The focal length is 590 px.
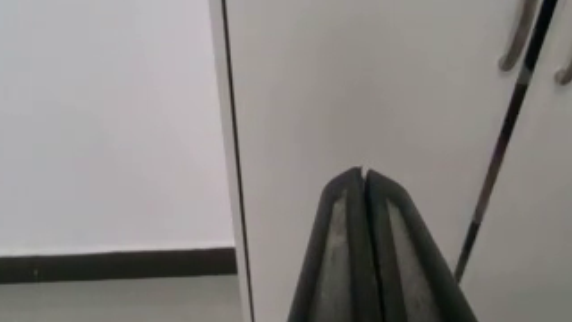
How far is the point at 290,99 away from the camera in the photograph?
0.459m

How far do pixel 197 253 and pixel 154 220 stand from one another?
9.2 cm

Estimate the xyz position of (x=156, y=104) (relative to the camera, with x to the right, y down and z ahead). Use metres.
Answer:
(-0.166, -0.071, 0.781)

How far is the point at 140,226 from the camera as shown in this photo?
0.932 meters

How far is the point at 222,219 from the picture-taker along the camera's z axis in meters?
0.920

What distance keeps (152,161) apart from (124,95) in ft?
0.371

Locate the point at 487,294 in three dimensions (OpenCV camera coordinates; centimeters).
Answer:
(23.5, 15.5, 66.8)

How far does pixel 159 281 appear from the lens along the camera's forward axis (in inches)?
39.19

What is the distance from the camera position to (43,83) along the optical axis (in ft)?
2.490

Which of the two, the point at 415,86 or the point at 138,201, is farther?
the point at 138,201

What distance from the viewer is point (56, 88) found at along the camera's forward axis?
765mm

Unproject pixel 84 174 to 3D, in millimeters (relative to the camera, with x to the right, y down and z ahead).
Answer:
(-285, 20, 858)

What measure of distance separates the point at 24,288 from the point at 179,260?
26.6 centimetres

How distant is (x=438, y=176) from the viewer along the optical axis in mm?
532

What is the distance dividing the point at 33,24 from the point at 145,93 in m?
0.147

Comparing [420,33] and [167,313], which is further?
[167,313]

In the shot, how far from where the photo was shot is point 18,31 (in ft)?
2.345

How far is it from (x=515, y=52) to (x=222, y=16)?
217mm

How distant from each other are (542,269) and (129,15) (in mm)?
551

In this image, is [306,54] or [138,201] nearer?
[306,54]

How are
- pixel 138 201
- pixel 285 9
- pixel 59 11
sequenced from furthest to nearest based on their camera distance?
1. pixel 138 201
2. pixel 59 11
3. pixel 285 9

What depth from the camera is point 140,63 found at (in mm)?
744

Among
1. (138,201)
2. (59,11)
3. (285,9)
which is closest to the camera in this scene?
(285,9)
